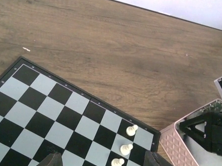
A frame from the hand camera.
TCP lateral offset to the black-and-pale checked board @ <41, 117>: left: 9 cm
the black-and-pale checked board @ <41, 117> along-axis offset from fingertips: 18 cm
